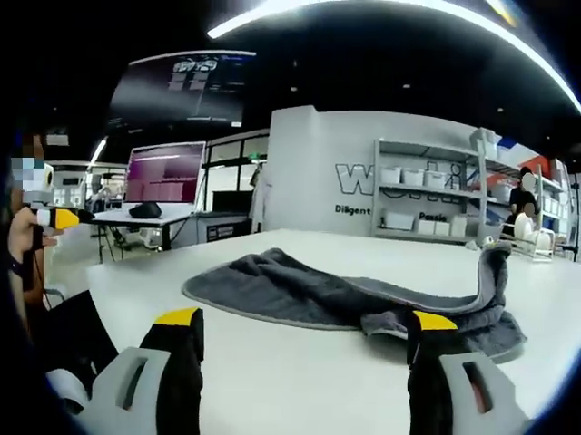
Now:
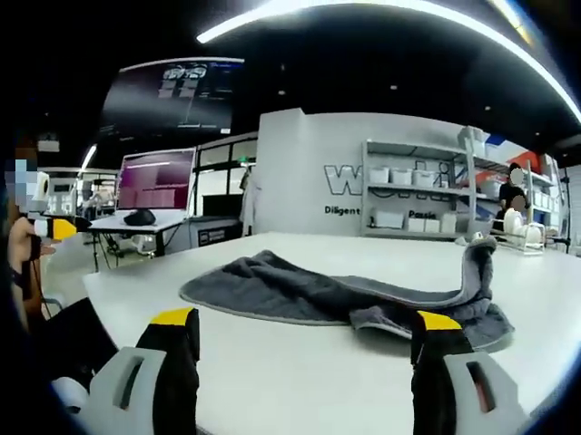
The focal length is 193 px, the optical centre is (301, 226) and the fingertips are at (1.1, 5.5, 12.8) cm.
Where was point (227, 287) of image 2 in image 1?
[233, 285]
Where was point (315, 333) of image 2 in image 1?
[323, 337]
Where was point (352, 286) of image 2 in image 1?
[365, 289]
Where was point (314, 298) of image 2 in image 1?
[325, 300]
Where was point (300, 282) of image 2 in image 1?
[309, 282]
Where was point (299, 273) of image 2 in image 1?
[309, 273]
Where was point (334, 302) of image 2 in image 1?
[346, 305]
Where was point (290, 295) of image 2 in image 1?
[299, 297]
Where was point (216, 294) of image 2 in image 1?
[221, 291]
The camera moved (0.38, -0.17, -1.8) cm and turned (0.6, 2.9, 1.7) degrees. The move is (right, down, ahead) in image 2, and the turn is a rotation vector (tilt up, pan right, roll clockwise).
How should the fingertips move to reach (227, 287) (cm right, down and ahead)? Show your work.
In image 1: (233, 285)
Lens distortion: small
With the camera's turn undone = (233, 285) rotated by (-0.6, -2.9, -1.7) degrees = (223, 291)
Shift in x = 223 - 227 = -4 px, too small to triangulate
Depth by eye ≈ 33.7 cm
Right of the camera ≈ -14.3 cm
Down from the camera ≈ 11.8 cm
Offset = (right, down, depth) - fingertips = (-14.3, 11.8, 33.7) - (1.1, 5.5, 12.8) = (-15.4, 6.3, 20.9) cm
Between the fingers? no
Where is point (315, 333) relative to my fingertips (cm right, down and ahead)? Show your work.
In image 1: (323, 337)
Lens distortion: too large to triangulate
Depth by eye ≈ 23.1 cm
Right of the camera ≈ 1.9 cm
Down from the camera ≈ 14.5 cm
Offset = (right, down, depth) - fingertips = (1.9, 14.5, 23.1) - (1.1, 5.5, 12.8) = (0.8, 9.0, 10.3) cm
Between the fingers? no
